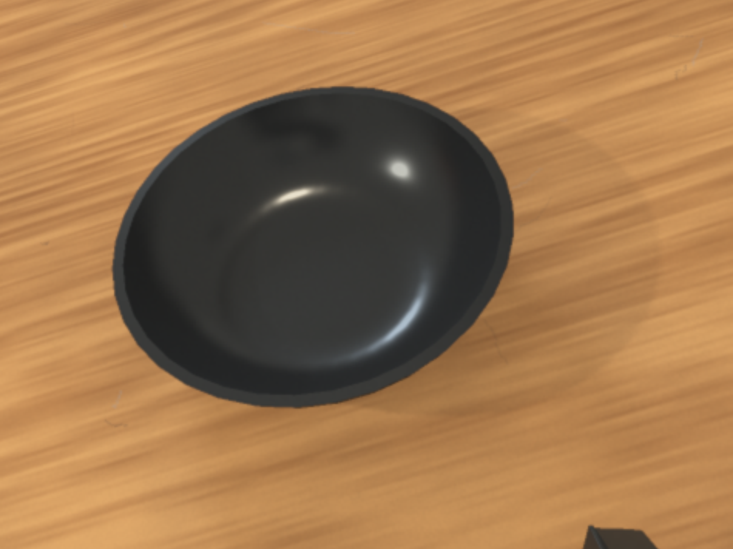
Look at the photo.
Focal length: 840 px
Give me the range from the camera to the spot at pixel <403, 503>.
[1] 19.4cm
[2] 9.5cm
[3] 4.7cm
1
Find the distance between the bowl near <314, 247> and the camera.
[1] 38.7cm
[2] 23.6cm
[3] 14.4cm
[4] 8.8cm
2
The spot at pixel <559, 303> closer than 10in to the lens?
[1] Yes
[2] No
1
